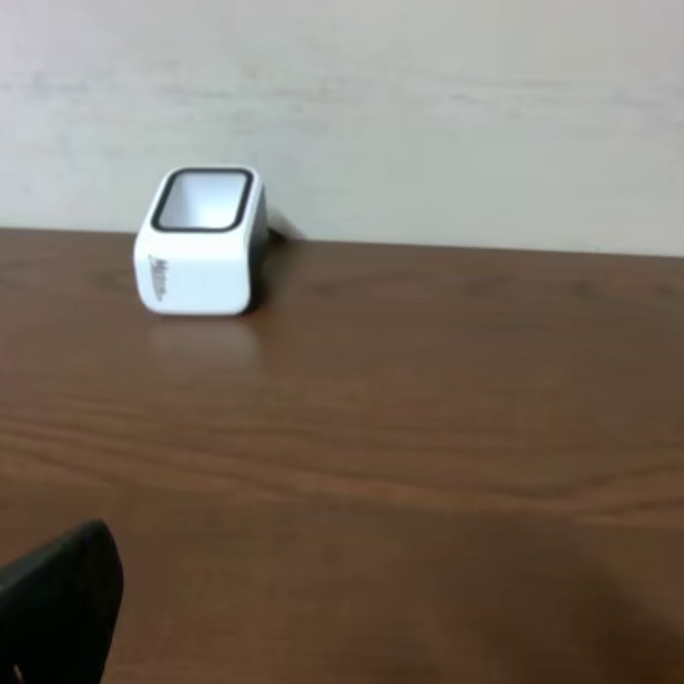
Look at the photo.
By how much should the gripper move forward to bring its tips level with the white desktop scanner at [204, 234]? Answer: roughly 38.5 cm
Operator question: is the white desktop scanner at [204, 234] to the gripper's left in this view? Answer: yes
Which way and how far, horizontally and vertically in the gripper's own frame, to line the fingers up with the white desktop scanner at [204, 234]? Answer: left 16.1 cm and down 5.0 cm
